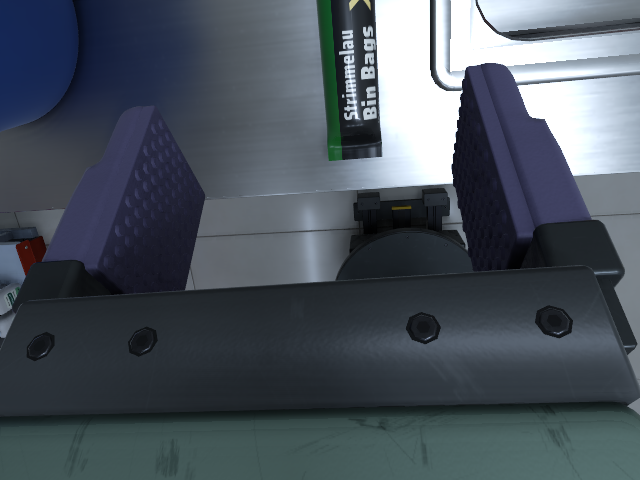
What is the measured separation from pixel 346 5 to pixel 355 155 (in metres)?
0.128

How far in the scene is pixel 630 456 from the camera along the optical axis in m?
0.050

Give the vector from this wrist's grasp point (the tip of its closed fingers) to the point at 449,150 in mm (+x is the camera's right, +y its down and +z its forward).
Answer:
(130, -60, 305)

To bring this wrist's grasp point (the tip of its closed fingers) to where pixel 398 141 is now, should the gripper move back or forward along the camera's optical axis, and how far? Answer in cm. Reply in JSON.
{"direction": "forward", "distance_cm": 30.7}

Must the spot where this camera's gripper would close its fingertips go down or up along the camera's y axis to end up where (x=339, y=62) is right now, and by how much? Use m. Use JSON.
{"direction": "up", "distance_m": 0.120}

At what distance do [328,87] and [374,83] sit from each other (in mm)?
40

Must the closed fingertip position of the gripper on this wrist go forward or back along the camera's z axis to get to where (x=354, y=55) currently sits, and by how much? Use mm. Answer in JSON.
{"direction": "forward", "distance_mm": 236}

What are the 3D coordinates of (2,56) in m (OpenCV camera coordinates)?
(-0.242, -0.140, 0.333)

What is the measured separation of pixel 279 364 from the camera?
63 mm

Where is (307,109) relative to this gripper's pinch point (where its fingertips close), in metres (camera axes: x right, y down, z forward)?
(-0.011, -0.100, 0.306)

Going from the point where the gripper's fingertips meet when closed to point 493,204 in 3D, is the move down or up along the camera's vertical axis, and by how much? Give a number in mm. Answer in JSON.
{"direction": "down", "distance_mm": 22}

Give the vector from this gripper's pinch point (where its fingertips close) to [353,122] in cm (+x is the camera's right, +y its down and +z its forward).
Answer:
(3.1, -7.4, 25.5)

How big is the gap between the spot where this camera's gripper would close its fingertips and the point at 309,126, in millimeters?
323

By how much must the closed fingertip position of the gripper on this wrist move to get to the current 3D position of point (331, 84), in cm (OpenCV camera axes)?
(1.1, -10.6, 25.1)

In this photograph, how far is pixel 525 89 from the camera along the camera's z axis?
0.407m

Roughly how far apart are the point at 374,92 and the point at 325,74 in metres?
0.046

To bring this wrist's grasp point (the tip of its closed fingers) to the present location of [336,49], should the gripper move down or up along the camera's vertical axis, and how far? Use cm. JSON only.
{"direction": "up", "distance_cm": 13.0}

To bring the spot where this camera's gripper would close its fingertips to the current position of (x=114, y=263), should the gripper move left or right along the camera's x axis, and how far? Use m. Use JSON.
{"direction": "left", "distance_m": 0.043}

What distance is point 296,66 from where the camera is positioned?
0.421 m

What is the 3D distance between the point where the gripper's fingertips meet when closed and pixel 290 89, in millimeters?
324
